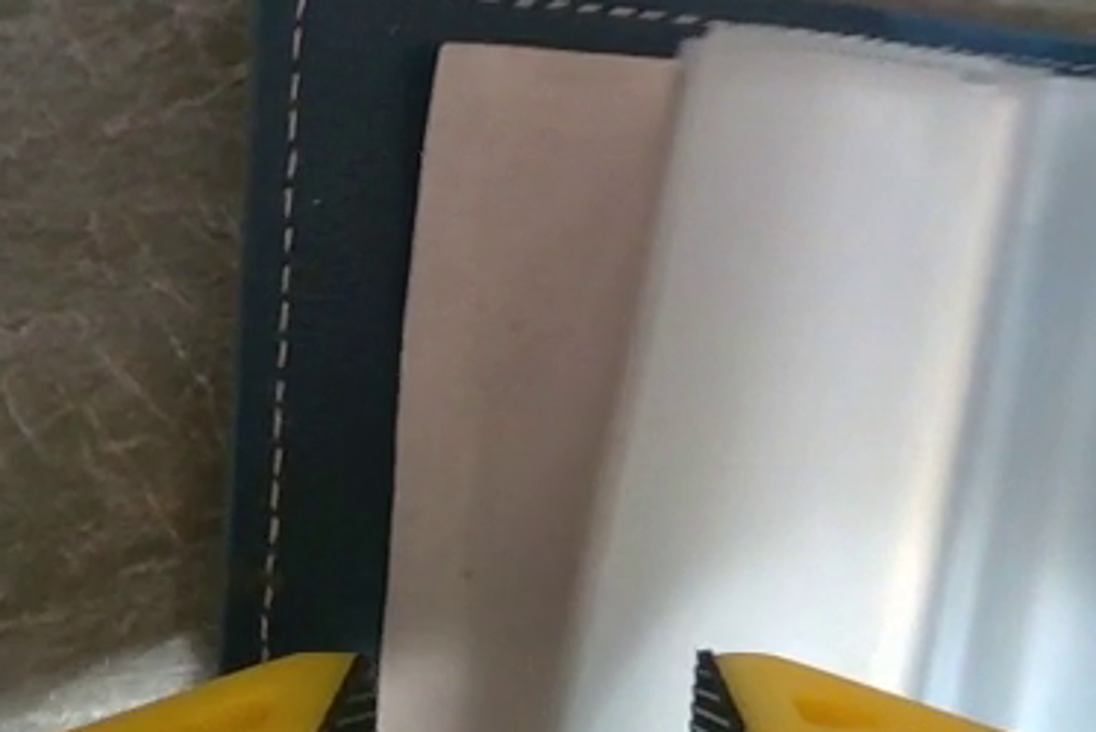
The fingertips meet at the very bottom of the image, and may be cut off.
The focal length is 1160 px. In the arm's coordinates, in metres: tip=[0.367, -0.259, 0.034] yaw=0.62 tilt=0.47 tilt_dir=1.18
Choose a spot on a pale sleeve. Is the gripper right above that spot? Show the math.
Pale sleeve: at (506, 454)
Spot straight below the gripper: (471, 625)
Offset right in the image ≈ 0.004 m
Offset up in the image ≈ 0.017 m
Image right, in the arm's axes = (cos(yaw), sin(yaw)) = (cos(0.62), sin(0.62)) = (0.814, 0.581)
Image up, in the arm's axes = (-sin(yaw), cos(yaw)) = (-0.581, 0.814)
Move = offset right × image right + offset up × image up = 0.004 × (0.814, 0.581) + 0.017 × (-0.581, 0.814) = (-0.007, 0.016) m
New position = tip + move = (0.367, -0.259) + (-0.007, 0.016) = (0.360, -0.243) m
Length of the move = √((-0.007)² + 0.016²) = 0.017 m
Lined up (within 0.02 m)? 0.017 < 0.02, so yes
